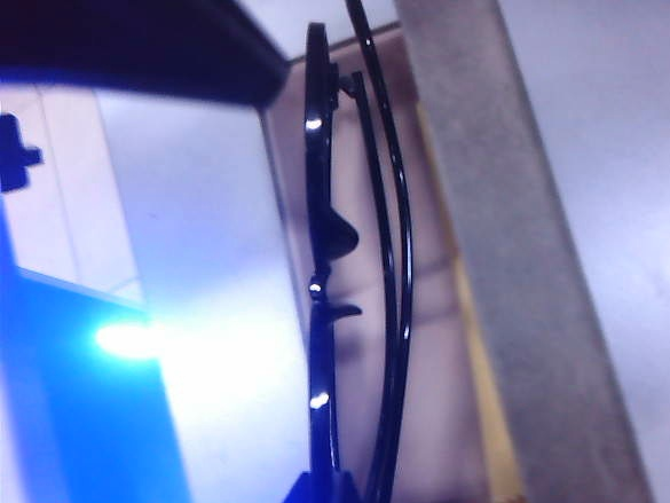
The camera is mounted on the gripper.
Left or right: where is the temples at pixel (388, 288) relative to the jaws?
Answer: right
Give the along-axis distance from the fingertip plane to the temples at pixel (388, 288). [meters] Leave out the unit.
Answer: 0.075
